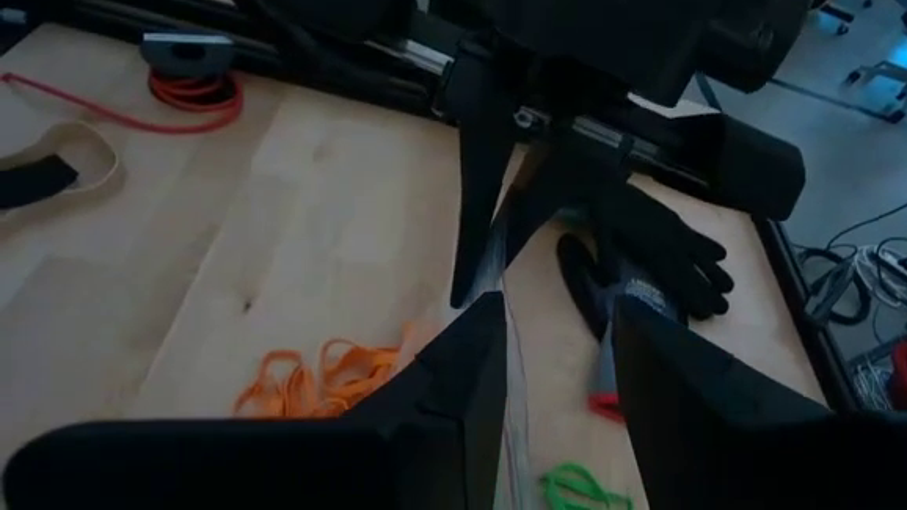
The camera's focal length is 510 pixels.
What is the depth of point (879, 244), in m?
2.141
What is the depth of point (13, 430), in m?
0.256
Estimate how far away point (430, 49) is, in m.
0.179
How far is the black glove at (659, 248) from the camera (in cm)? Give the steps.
True span ≈ 15.1 cm
Opposite edges: (589, 210), (730, 288)
Span in pixels = √((730 − 589)² + (288 − 210)²) = 161 px
Distance from the camera = focal length × true span / span in pixels = 510 × 15.1 / 161 = 47.8 cm
